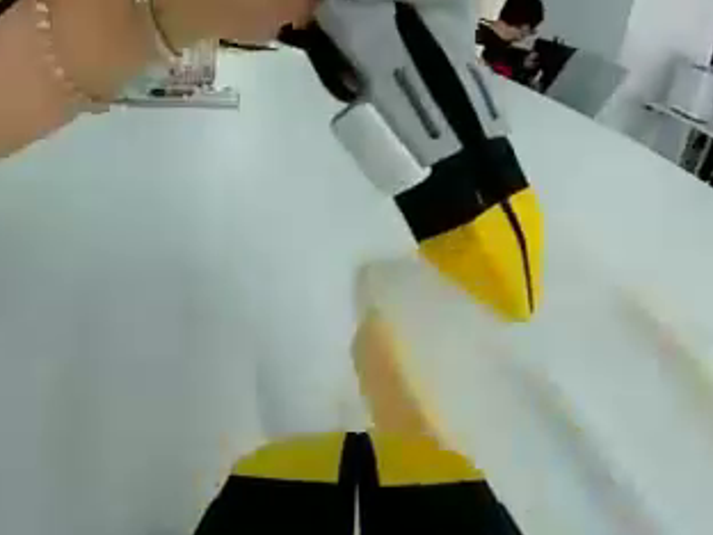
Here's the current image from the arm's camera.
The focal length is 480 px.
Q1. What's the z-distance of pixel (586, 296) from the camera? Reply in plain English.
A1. Approximately 41.1 centimeters.

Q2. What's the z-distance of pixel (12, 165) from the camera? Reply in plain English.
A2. Approximately 40.5 centimeters.

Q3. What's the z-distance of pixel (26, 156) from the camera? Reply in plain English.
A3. Approximately 42.7 centimeters.

